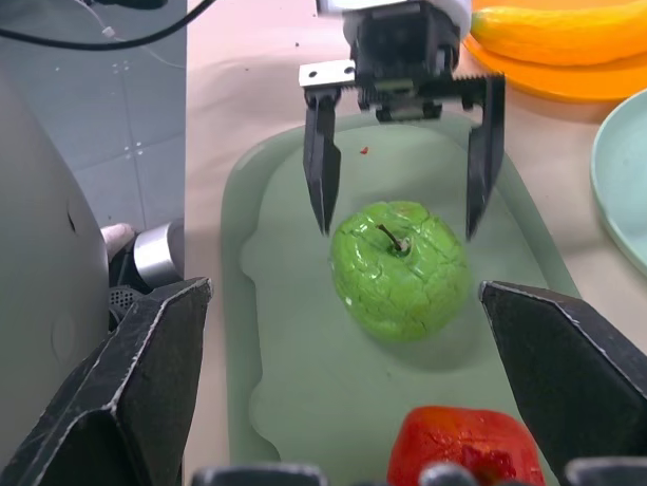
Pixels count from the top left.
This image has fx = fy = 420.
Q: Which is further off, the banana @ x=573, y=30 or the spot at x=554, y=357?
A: The banana @ x=573, y=30.
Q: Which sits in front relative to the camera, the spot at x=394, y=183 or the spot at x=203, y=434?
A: The spot at x=203, y=434.
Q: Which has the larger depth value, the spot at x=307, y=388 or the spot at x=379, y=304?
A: The spot at x=307, y=388.
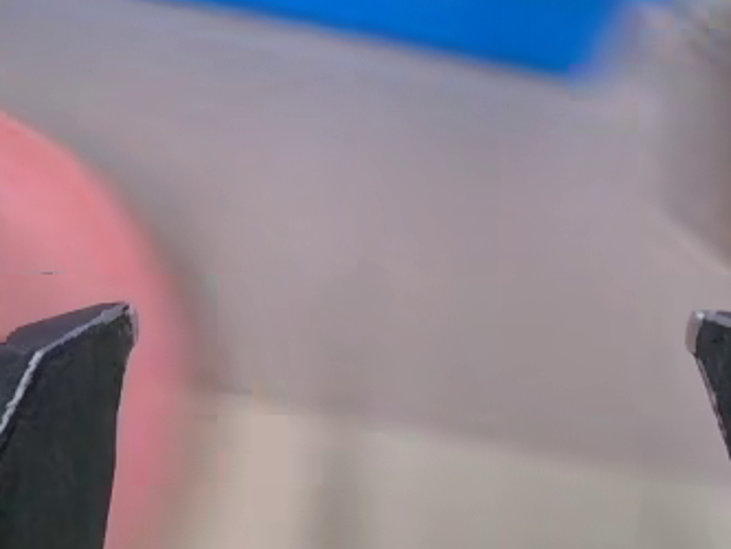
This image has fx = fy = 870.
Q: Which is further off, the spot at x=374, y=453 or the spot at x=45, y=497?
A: The spot at x=374, y=453.
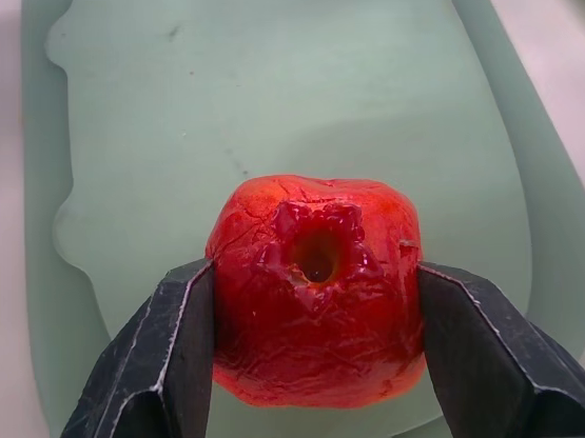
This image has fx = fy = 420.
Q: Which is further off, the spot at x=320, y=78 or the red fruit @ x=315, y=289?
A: The spot at x=320, y=78.
